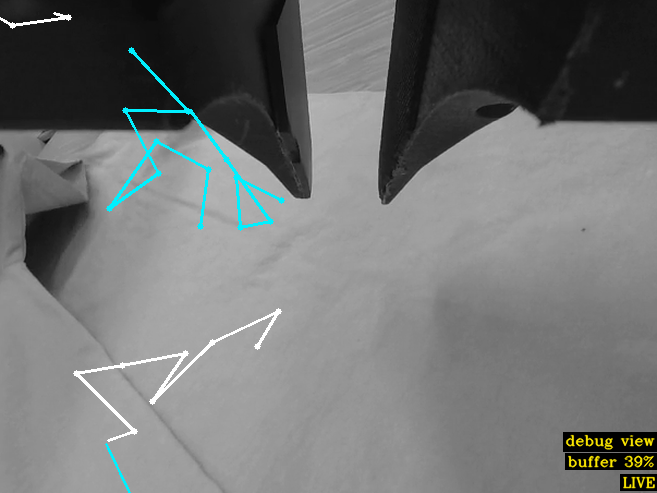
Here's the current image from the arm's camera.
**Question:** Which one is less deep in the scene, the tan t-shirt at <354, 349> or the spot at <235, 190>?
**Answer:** the tan t-shirt at <354, 349>

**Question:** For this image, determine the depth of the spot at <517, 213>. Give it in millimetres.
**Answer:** 179 mm

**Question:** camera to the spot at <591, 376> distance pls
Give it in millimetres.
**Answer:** 133 mm

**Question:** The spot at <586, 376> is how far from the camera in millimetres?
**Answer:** 133 mm

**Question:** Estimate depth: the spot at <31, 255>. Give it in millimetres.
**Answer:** 447 mm

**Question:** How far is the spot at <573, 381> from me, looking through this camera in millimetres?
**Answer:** 134 mm

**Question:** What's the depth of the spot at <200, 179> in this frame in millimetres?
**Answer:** 345 mm

